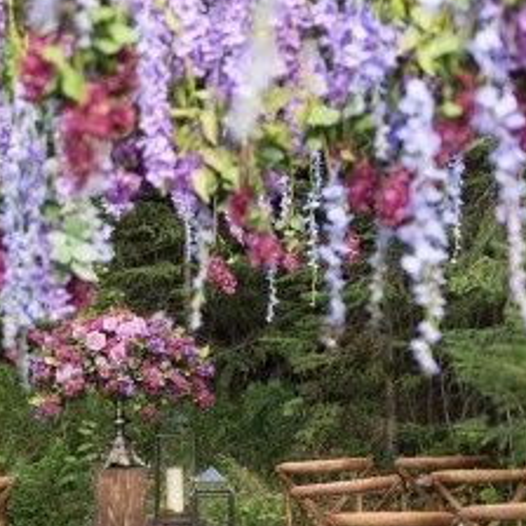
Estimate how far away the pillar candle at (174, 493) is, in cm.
862.5
